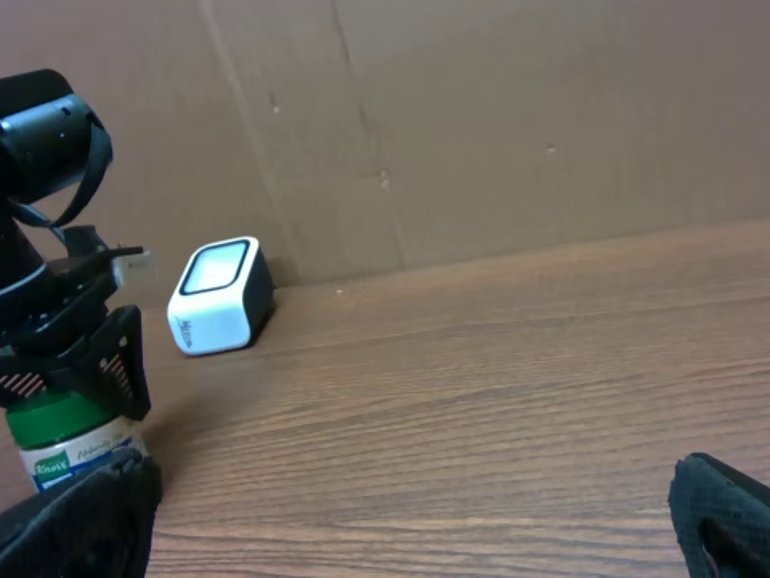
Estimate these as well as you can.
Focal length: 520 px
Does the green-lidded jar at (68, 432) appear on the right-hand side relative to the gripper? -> No.
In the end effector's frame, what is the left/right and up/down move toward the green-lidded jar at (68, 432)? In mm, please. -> Left by 230 mm; down by 151 mm.
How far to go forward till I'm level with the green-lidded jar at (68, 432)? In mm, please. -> Roughly 187 mm.
